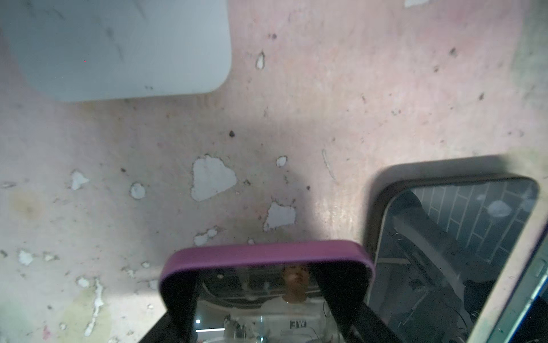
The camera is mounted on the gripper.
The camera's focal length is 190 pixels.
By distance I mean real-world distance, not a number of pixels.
pixel column 98, row 97 ↔ pixel column 41, row 220 distance: 0.06 meters
line length pixel column 251, row 241 to pixel column 90, row 98: 0.08 meters
range to pixel column 98, row 97: 0.06 meters
pixel column 417, row 133 distance from viewpoint: 0.08 meters
pixel column 478, row 186 distance to camera: 0.09 meters
pixel column 41, row 220 distance from viewpoint: 0.08 meters
pixel column 90, row 98 range from camera: 0.06 meters
